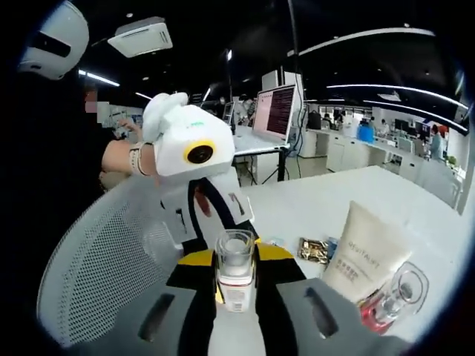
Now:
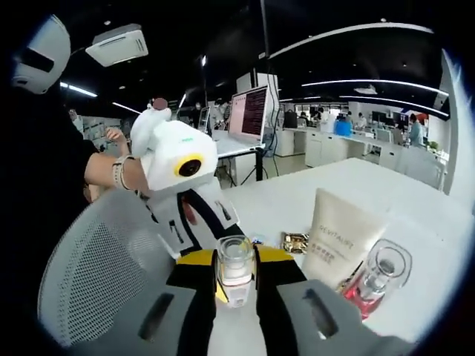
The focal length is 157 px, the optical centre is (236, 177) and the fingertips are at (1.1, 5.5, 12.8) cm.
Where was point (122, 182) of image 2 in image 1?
[139, 167]
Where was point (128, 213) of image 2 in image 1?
[145, 202]
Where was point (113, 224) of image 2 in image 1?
[128, 213]
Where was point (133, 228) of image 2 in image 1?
[150, 218]
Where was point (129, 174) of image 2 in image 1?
[146, 159]
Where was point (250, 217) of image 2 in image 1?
[270, 218]
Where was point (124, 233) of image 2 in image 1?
[139, 222]
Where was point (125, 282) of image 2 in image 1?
[136, 275]
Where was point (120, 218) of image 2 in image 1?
[137, 207]
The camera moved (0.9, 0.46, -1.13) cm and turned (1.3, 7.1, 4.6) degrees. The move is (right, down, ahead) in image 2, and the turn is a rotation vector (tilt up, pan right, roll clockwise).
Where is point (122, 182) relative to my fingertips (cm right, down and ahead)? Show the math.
In image 1: (139, 167)
Lens distortion: too large to triangulate
Estimated depth ≈ 17.3 cm
Right of the camera ≈ -15.5 cm
Down from the camera ≈ 0.7 cm
Offset = (right, down, depth) - fingertips = (-15.5, 0.7, 17.3) - (1.1, 5.5, 12.8) = (-16.6, -4.8, 4.5) cm
Would the fingertips close on that exact spot? no
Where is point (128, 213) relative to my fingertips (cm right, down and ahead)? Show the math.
In image 1: (145, 202)
Lens distortion: too large to triangulate
Estimated depth ≈ 24.6 cm
Right of the camera ≈ -21.1 cm
Down from the camera ≈ 7.2 cm
Offset = (right, down, depth) - fingertips = (-21.1, 7.2, 24.6) - (1.1, 5.5, 12.8) = (-22.2, 1.7, 11.8) cm
Would the fingertips close on that exact spot? no
